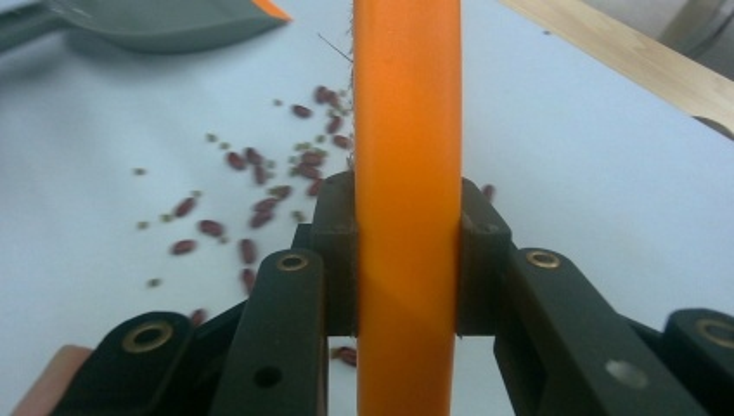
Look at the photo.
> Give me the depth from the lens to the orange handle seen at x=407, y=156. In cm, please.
Roughly 7.3 cm.
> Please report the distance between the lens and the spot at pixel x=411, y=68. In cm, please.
Roughly 7.2 cm.
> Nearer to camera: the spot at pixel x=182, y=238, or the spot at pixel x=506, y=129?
The spot at pixel x=182, y=238.
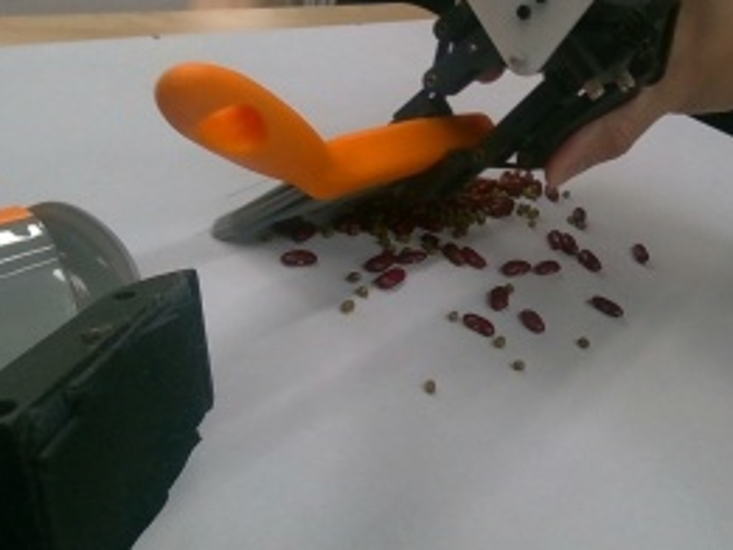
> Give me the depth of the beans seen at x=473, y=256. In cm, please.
Roughly 29.7 cm.
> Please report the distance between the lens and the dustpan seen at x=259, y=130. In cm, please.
Roughly 19.2 cm.
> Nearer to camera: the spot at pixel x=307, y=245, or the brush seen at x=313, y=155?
The brush seen at x=313, y=155.
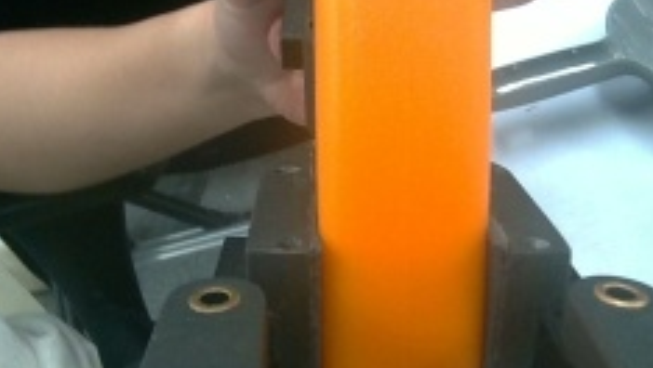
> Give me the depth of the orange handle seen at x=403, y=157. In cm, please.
Roughly 8.0 cm.
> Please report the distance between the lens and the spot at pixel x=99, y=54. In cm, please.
Roughly 35.0 cm.
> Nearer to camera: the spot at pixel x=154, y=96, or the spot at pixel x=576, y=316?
The spot at pixel x=576, y=316.
